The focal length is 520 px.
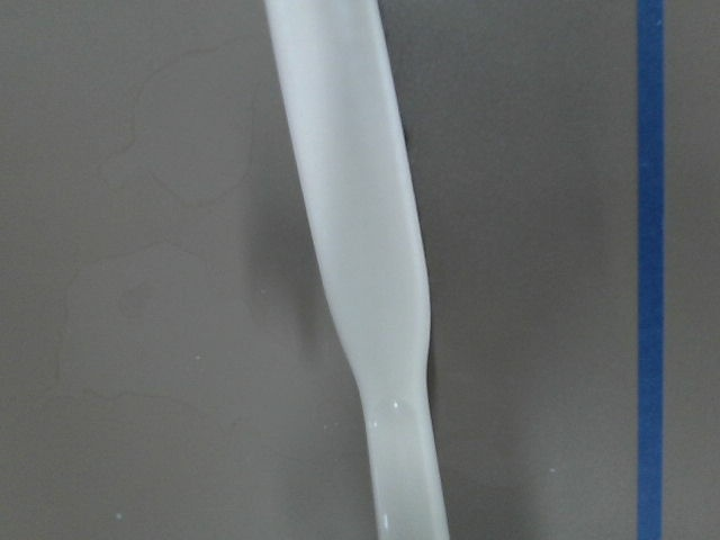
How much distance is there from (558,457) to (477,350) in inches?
2.37

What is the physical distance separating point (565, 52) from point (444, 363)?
0.143m

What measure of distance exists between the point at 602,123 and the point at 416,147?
78mm

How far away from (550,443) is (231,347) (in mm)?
155

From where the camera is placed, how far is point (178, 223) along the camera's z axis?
0.252 meters

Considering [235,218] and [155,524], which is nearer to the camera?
[235,218]

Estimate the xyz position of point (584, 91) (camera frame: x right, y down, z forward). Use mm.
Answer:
(93, -74, 217)

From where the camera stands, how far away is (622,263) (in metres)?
0.221

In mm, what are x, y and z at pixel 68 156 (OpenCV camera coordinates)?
(-145, -55, 258)

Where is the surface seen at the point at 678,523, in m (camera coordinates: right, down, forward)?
(0.140, 0.113, 0.229)

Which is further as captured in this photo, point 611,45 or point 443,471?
point 443,471

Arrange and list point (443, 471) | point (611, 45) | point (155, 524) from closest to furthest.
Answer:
point (611, 45)
point (443, 471)
point (155, 524)

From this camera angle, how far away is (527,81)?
220mm

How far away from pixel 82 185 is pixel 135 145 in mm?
35

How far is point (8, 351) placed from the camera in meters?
0.274

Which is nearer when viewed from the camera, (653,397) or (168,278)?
(653,397)

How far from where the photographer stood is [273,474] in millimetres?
257

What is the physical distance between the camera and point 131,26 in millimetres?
246

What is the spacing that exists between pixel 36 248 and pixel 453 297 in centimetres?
21.1

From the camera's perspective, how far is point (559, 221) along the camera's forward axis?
0.224 meters

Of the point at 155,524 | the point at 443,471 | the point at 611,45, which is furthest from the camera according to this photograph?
the point at 155,524

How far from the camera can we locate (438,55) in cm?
22.5

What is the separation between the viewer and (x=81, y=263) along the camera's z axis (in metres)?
0.262
